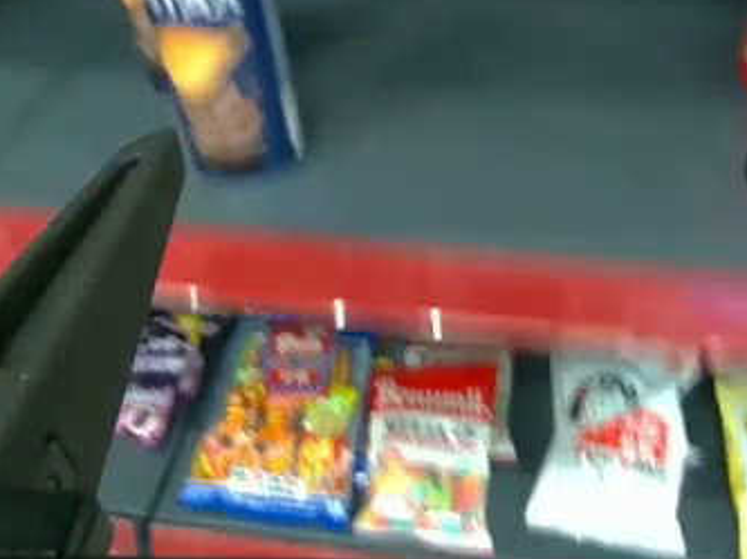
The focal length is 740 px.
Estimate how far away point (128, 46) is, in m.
0.560
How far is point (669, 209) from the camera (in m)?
0.390
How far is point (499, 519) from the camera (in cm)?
69.6
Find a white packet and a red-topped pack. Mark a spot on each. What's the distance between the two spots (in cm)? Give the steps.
White packet: at (613, 472), depth ≈ 69.3 cm
Red-topped pack: at (434, 402), depth ≈ 74.5 cm
Gap in the image plane ≈ 17.5 cm
Depth gap = 74.5 − 69.3 = 5.2 cm
Straight-line distance = √(gap in the image plane² + depth gap²) = √(17.5² + 5.2²) = 18.3 cm
